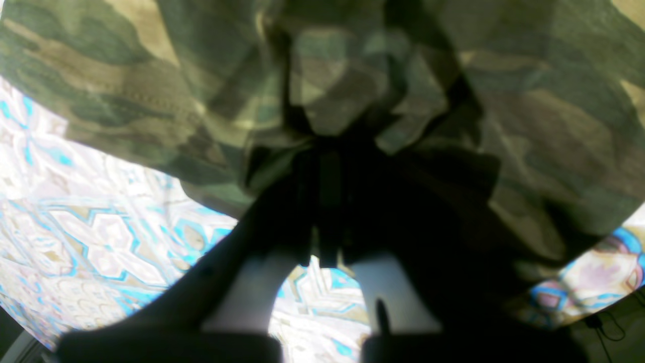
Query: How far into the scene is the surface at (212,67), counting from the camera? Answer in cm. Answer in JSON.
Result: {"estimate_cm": 9}
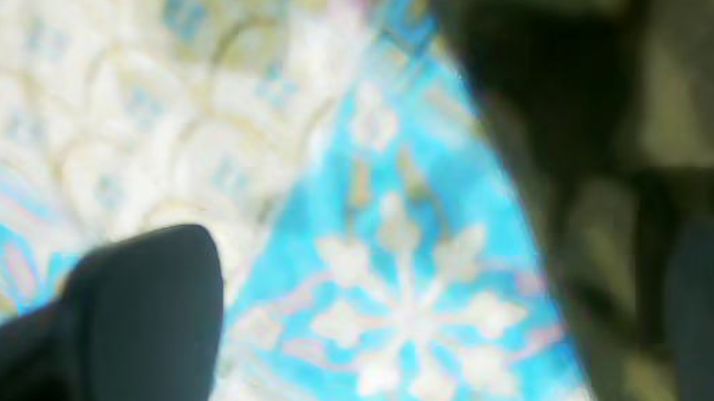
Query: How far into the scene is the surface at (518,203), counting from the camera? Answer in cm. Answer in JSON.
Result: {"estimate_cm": 18}
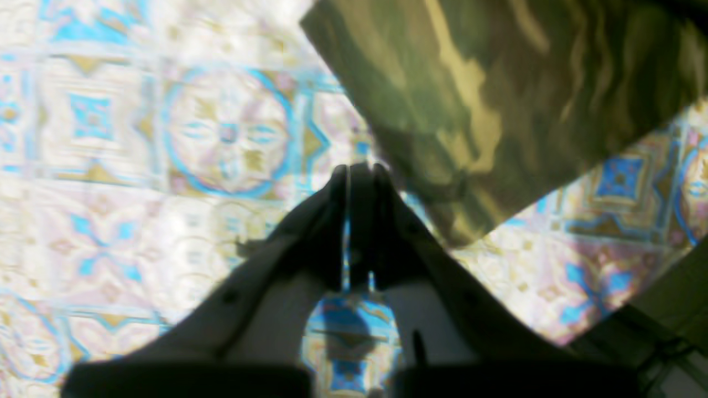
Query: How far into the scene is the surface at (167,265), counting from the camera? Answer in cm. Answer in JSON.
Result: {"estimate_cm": 21}
